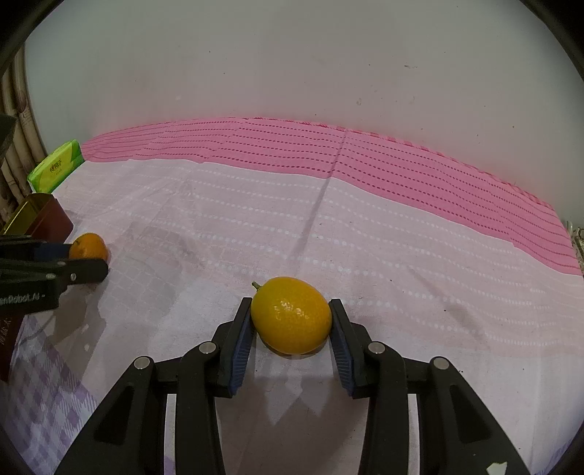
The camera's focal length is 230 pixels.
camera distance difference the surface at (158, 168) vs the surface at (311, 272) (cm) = 9
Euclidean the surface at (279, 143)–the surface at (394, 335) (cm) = 24
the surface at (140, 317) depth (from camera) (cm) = 12
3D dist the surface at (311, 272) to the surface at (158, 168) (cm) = 23
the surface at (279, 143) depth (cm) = 25
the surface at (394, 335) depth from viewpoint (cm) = 11
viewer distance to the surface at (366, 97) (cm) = 25
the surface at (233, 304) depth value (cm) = 13
